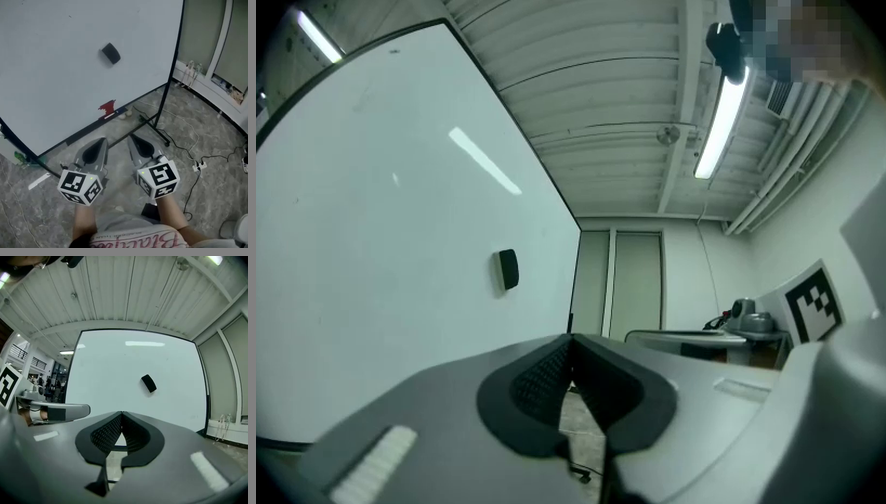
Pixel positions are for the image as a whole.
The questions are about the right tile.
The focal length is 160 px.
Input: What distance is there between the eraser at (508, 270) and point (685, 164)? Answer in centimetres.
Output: Roughly 200.9 cm.
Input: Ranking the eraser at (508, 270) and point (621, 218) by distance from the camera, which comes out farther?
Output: It's point (621, 218).
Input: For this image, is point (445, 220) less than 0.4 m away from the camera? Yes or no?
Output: Yes
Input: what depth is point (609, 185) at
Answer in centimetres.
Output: It's roughly 198.4 cm from the lens.
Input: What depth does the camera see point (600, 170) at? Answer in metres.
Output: 1.805 m or so.
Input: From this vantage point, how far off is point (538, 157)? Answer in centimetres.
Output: I'd estimate 54.8 cm.
